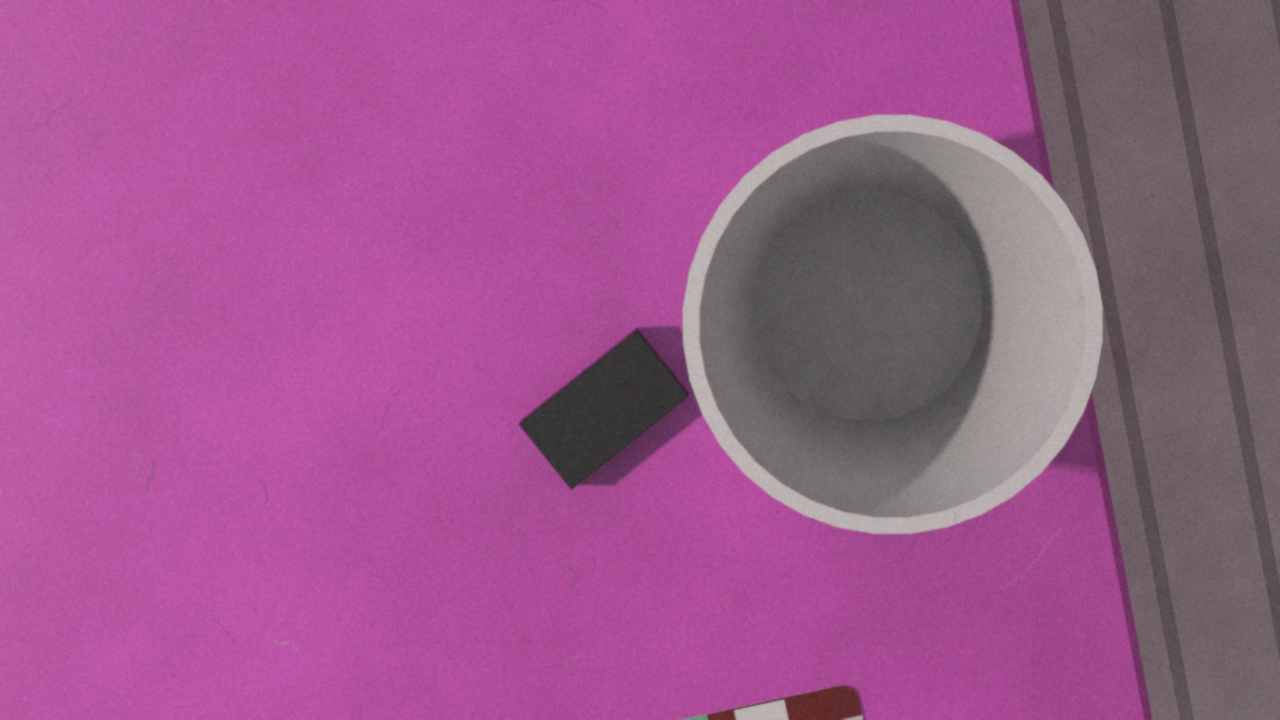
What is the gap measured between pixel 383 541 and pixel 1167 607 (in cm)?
70.2

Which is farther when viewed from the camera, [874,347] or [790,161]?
[874,347]

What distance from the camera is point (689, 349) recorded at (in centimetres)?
65.2

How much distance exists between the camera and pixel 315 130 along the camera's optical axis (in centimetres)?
73.9

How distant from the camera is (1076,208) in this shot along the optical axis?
54.49 inches

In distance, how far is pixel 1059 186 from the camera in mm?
1384

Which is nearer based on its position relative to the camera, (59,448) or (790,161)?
(790,161)

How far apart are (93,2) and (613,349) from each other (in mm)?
130

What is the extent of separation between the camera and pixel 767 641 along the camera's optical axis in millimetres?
744

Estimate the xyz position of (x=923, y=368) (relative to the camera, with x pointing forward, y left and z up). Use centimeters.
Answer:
(73.7, -5.9, -0.2)

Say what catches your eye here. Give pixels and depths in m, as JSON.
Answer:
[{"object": "block", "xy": [604, 408], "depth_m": 0.730}]

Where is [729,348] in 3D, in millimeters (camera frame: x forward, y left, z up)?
(692, -17, 2)

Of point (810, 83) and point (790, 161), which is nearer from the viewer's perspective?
point (790, 161)

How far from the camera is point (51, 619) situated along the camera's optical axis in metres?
0.74

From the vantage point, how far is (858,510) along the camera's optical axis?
0.66m

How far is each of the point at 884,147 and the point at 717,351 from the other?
0.163 feet

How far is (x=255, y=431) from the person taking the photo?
743 mm

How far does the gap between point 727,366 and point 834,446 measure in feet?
0.12
